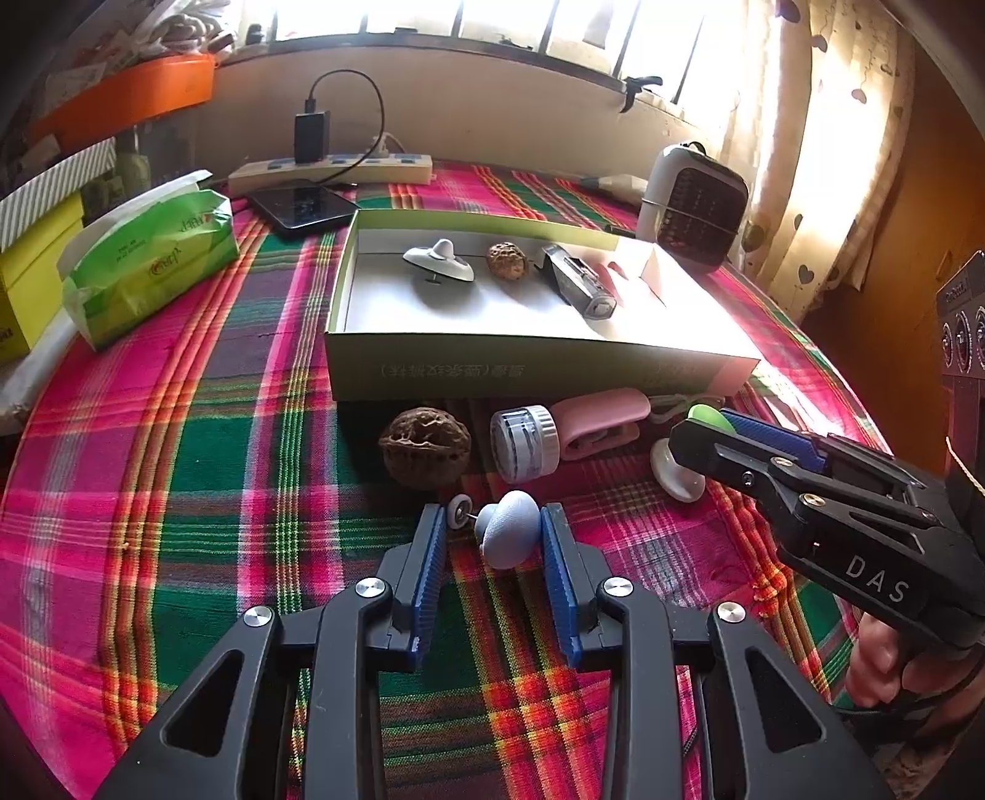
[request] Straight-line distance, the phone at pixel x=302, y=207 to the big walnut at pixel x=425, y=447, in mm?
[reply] 292 millimetres.
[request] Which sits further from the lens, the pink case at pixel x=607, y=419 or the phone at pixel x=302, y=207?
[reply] The phone.
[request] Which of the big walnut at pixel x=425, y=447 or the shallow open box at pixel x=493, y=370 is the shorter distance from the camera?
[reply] The big walnut.
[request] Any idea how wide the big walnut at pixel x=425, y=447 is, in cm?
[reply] 3.2 centimetres.
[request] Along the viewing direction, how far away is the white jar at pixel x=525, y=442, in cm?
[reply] 13.1 centimetres.
